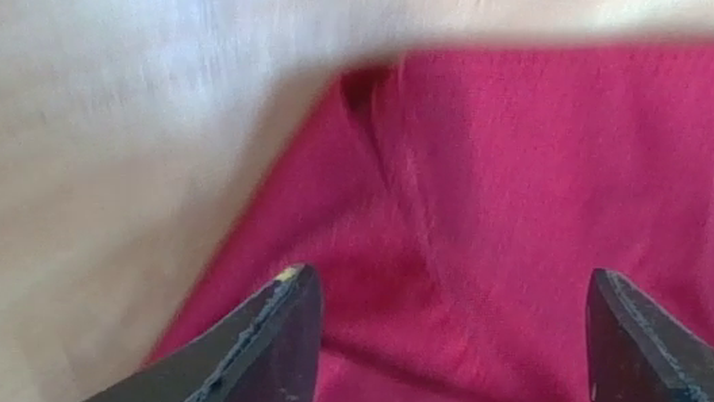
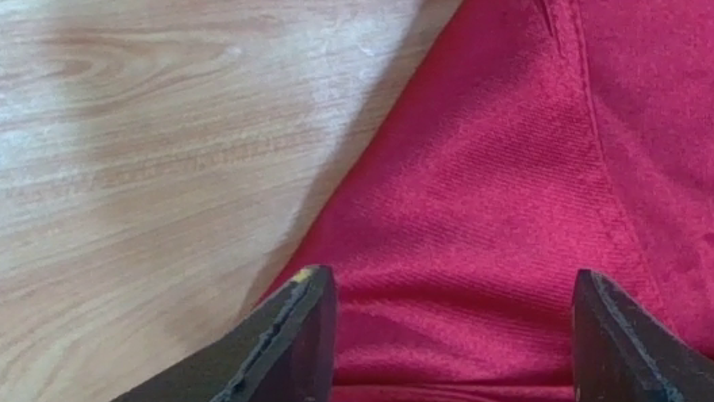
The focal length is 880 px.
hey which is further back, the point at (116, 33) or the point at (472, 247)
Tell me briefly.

The point at (472, 247) is further away.

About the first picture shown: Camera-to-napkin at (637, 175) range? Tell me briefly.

Estimated at 224 mm.

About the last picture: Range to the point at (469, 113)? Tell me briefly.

Roughly 215 mm.

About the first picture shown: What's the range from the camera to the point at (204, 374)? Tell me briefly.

100 mm.

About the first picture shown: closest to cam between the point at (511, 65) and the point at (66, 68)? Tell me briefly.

It's the point at (66, 68).

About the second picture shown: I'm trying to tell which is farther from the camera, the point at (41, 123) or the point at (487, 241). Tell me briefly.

That would be the point at (487, 241).

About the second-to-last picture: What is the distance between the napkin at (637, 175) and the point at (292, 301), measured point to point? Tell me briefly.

That's roughly 128 mm.

